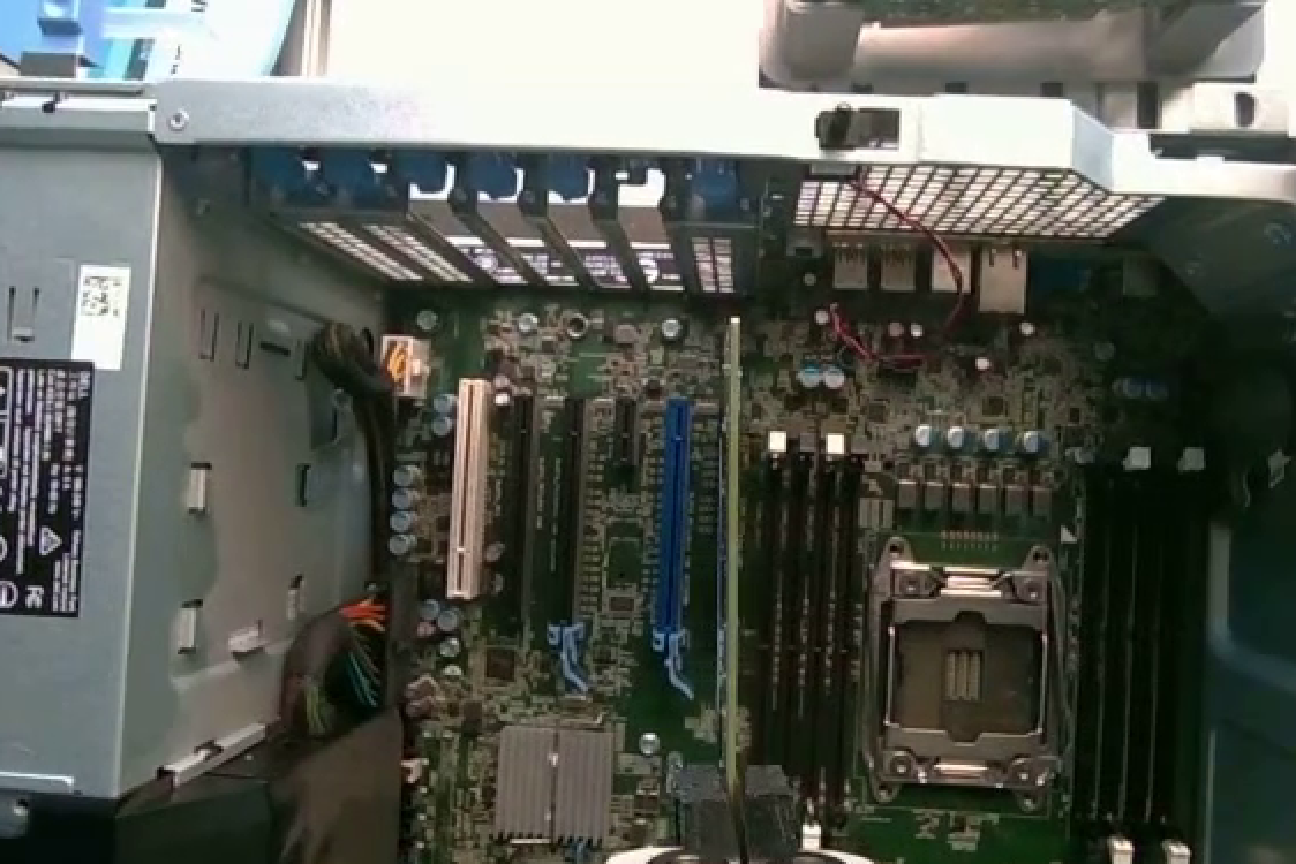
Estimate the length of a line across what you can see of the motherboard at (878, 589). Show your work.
Real span ≈ 30.7 cm
Edges: (418, 572), (1200, 601)
Span in pixels = √((1200 - 418)² + (601 - 572)²) = 783 px
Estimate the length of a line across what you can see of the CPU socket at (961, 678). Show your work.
Real span ≈ 8.3 cm
Edges: (958, 784), (965, 568)
Span in pixels = √((965 - 958)² + (784 - 568)²) = 216 px
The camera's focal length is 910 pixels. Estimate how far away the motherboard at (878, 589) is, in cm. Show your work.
Distance = focal length · real span / span in pixels = 910 · 30.7 / 783 = 35.7 cm
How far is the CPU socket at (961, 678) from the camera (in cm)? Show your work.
Distance = focal length · real span / span in pixels = 910 · 8.3 / 216 = 35.0 cm
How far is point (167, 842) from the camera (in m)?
0.229
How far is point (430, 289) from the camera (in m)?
0.371
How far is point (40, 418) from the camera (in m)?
0.226
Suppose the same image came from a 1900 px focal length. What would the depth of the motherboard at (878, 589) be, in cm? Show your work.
Distance = focal length · real span / span in pixels = 1900 · 30.7 / 783 = 74.5 cm
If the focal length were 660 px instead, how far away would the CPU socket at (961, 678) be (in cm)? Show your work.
Distance = focal length · real span / span in pixels = 660 · 8.3 / 216 = 25.4 cm
